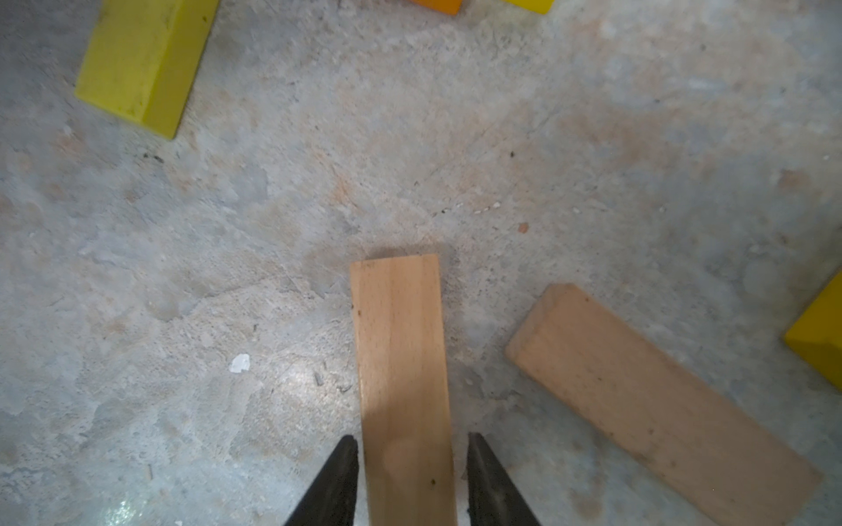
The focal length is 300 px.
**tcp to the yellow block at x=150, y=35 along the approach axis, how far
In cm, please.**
~6.6 centimetres

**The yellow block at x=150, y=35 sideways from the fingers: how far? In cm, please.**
9.2 centimetres to the left

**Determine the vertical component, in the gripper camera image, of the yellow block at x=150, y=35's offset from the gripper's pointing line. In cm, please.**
11.3 centimetres up

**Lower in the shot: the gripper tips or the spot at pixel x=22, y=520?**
the spot at pixel x=22, y=520

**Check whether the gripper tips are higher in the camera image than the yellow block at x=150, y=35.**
no

